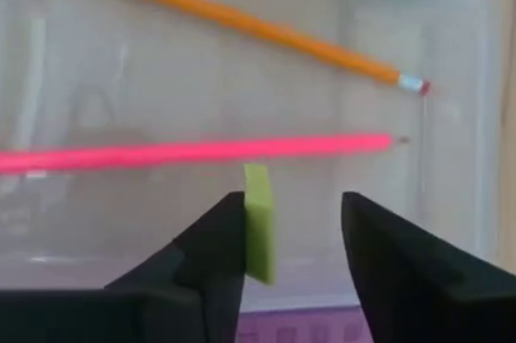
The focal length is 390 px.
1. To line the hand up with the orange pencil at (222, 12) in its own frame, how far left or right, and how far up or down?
1.0 inches to the left, 2.0 inches up
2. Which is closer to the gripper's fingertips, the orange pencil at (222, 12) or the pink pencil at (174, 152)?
The pink pencil
